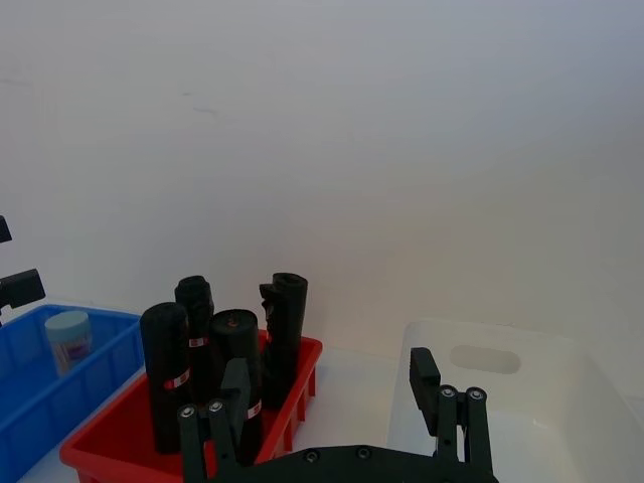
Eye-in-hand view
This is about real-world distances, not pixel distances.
How far would I have to move to get from the spot at pixel (494, 199) to the spot at pixel (223, 20) in a straight line?
=> 41.9 centimetres
Where along the depth axis is the spot at pixel (132, 205), counting from the camera?
=> 64.4 centimetres
How far does the camera sit from the spot at pixel (191, 272)?
=> 65.2 centimetres
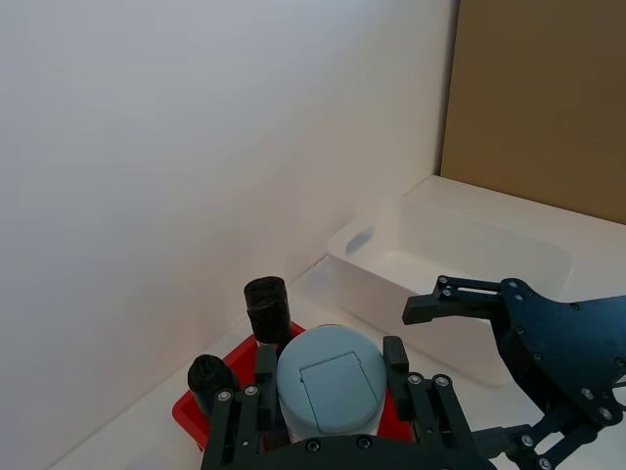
How far would I have to move to get from the spot at pixel (252, 120) to the spot at pixel (18, 324) in a straight line?
=> 34.1 centimetres
Where along the depth axis is the spot at pixel (252, 120), counting from the camera?
=> 50.6 centimetres
How far does the camera sit from the spot at pixel (198, 169)?
=> 46.8 centimetres
